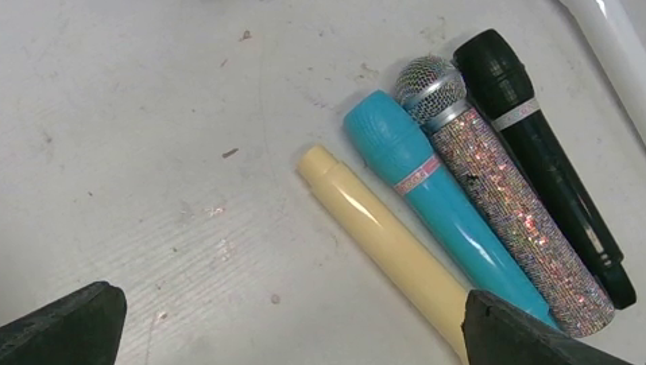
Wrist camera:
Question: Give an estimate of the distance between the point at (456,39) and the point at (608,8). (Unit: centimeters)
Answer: ~12 centimeters

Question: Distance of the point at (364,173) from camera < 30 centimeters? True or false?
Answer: false

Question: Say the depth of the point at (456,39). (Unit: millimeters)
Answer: ~486 millimeters

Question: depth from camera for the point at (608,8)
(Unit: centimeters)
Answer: ~48 centimeters

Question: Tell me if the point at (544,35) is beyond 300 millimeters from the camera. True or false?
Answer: true

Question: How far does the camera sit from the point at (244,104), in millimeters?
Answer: ~436 millimeters

